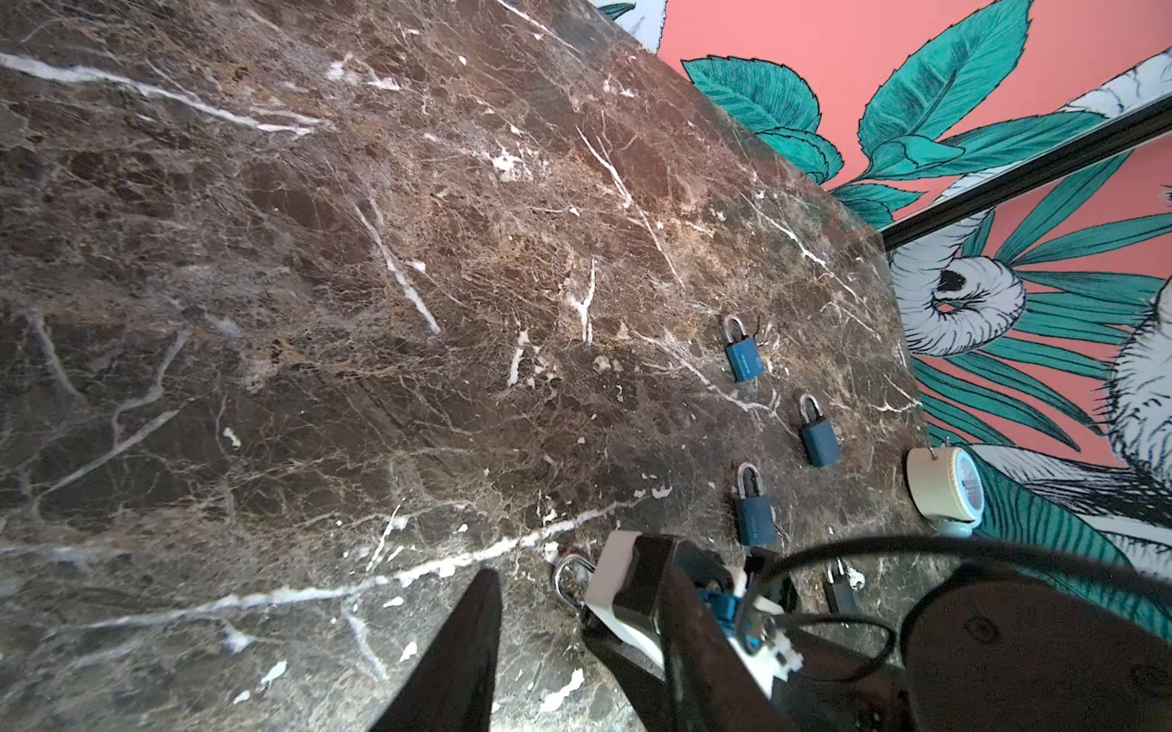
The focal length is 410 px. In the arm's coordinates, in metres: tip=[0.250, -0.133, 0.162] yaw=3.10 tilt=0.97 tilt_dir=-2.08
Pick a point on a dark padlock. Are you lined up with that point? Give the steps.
Dark padlock: pixel (754, 509)
Spot straight below the gripper: (408, 551)
Offset right in the image ≈ 0.271 m
Offset up in the image ≈ 0.018 m
Image right, in the arm's axes = (cos(yaw), sin(yaw)) = (cos(3.10), sin(3.10)) = (-0.999, 0.042)
Image up, in the arm's axes = (-sin(yaw), cos(yaw)) = (-0.042, -0.999)
Move = offset right · image right + offset up · image up = 0.271 · (-0.999, 0.042) + 0.018 · (-0.042, -0.999) = (-0.271, -0.007) m
Target = tip + move = (0.250, -0.133) + (-0.271, -0.007) = (-0.021, -0.140) m
Length of the move = √((-0.271)² + (-0.007)²) = 0.271 m
Lined up (within 0.02 m)? 0.271 ≥ 0.02, so no
